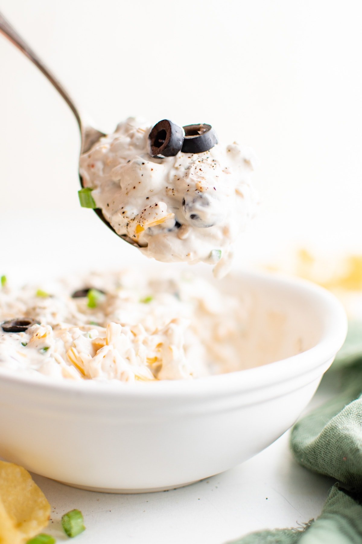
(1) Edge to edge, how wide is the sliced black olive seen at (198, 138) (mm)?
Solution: 14 mm.
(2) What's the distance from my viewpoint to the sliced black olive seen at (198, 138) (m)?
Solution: 0.307 m.
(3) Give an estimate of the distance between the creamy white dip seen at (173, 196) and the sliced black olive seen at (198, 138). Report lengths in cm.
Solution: 2.6 cm.
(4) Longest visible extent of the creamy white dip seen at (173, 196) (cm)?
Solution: 6.9 cm.
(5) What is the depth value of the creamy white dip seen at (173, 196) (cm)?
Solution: 30.3 cm.
